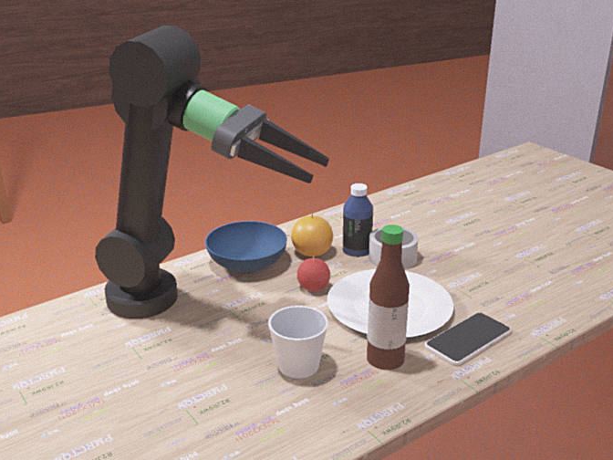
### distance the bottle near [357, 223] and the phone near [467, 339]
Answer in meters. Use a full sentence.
The vector from the bottle near [357, 223] to the phone near [467, 339] has a length of 0.3 m.

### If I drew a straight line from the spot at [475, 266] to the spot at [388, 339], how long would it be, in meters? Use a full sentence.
Going straight from the spot at [475, 266] to the spot at [388, 339] covers 0.4 m.

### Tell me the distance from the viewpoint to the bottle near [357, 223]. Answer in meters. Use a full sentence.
From the lens, the bottle near [357, 223] is about 1.4 m away.

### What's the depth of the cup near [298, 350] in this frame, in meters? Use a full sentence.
The cup near [298, 350] sits 1.1 m from the camera.

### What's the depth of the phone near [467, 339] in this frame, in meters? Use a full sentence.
The distance from the camera to the phone near [467, 339] comes out to 1.2 m.

